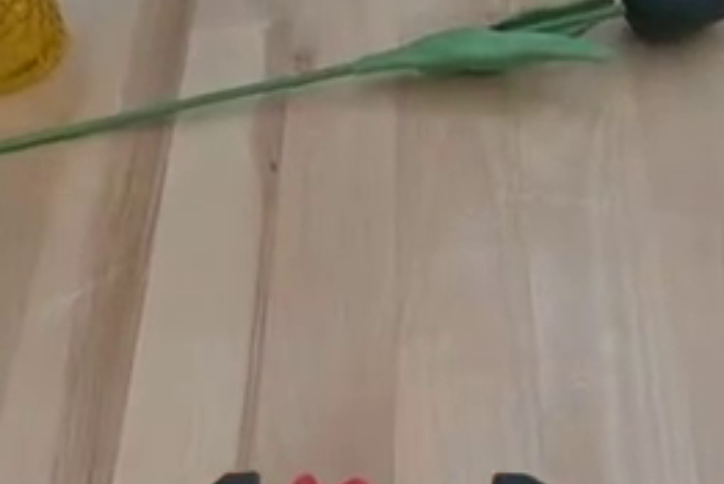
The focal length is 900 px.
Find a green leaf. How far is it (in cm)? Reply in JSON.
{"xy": [473, 48], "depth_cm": 35.5}
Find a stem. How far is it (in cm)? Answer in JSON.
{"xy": [161, 112], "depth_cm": 38.3}
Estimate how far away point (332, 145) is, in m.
0.361
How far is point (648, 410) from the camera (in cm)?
28.6
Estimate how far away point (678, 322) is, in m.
0.300
